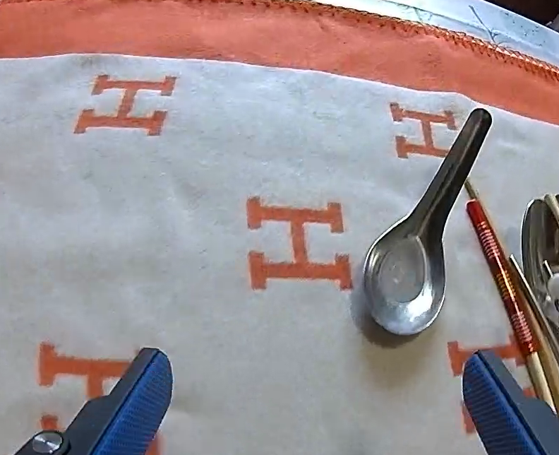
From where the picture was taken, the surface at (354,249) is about 19.8 centimeters away.
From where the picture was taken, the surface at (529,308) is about 19.4 centimeters away.
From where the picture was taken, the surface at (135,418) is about 9.3 centimeters away.
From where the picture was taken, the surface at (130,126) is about 20.8 centimeters away.
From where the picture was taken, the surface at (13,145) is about 18.9 centimeters away.
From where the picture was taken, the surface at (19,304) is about 15.4 centimeters away.
